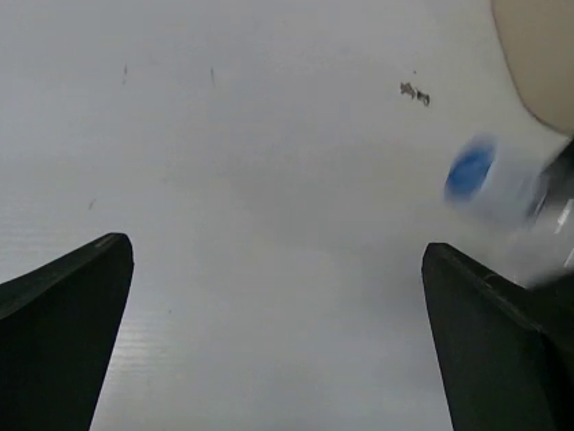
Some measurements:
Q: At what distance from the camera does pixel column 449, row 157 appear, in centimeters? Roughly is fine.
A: 44 cm.
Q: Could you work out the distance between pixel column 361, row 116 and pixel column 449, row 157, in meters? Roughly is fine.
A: 0.08 m.
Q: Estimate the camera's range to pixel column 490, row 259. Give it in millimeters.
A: 416 mm.
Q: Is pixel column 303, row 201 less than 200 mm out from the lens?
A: Nope.
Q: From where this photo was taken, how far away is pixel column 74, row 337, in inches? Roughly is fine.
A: 5 in.
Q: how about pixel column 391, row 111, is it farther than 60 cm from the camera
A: Nope.
